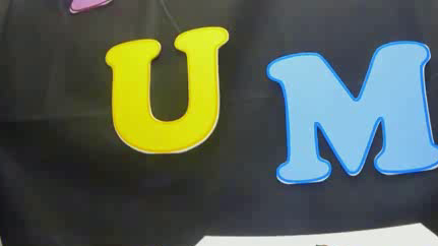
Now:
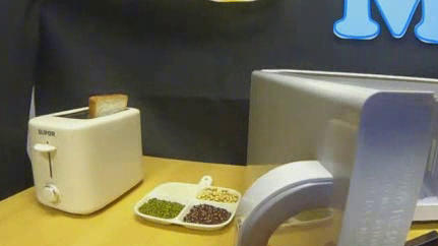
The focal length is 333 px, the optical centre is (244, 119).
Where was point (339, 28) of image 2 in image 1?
[284, 174]
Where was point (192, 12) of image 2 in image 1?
[130, 160]
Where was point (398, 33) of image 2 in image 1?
[354, 169]
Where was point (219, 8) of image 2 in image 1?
[153, 159]
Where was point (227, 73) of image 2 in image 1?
[169, 227]
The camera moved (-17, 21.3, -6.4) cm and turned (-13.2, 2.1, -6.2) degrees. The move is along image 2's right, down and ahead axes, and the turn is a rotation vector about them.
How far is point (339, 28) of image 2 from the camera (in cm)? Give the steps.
In image 1: (284, 174)
Lens distortion: too large to triangulate
Depth ≈ 71.7 cm
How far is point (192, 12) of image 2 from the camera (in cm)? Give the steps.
In image 1: (130, 160)
Lens distortion: too large to triangulate
Depth ≈ 77.3 cm
